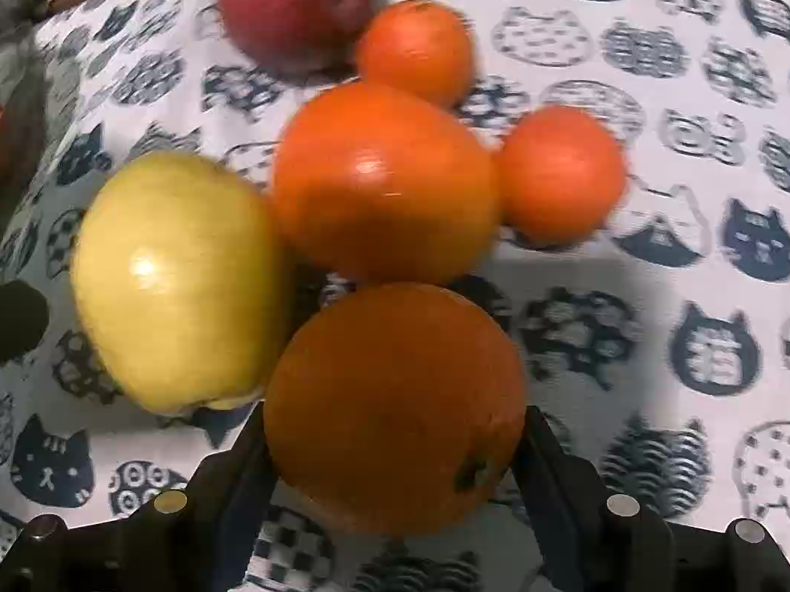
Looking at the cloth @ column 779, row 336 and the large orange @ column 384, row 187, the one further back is the cloth.
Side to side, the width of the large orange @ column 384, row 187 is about 6.2cm.
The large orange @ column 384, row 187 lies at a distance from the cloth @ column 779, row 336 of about 15.1cm.
